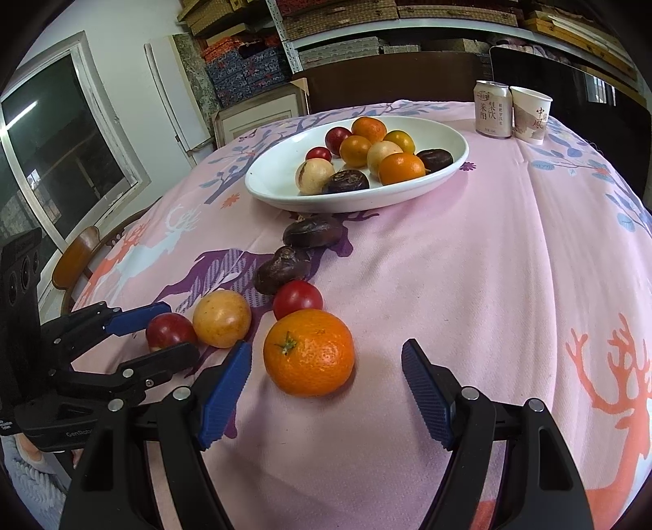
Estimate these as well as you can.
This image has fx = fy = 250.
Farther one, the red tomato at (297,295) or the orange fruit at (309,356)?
red tomato
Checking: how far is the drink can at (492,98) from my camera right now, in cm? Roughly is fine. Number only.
24
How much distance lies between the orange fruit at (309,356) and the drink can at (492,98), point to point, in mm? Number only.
409
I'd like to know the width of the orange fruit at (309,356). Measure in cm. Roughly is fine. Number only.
4
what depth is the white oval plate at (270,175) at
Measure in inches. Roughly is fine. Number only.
11
